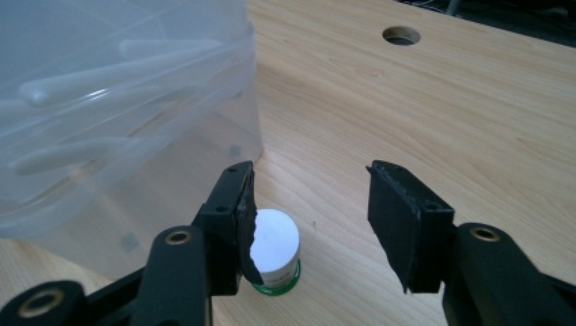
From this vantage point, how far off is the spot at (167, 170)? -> ~18.9 centimeters
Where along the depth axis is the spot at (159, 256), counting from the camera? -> ~6.2 centimeters
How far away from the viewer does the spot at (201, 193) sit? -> ~23.3 centimeters
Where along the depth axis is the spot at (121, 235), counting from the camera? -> ~18.6 centimeters
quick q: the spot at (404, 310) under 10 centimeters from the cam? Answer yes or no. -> no
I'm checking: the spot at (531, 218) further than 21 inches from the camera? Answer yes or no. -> no
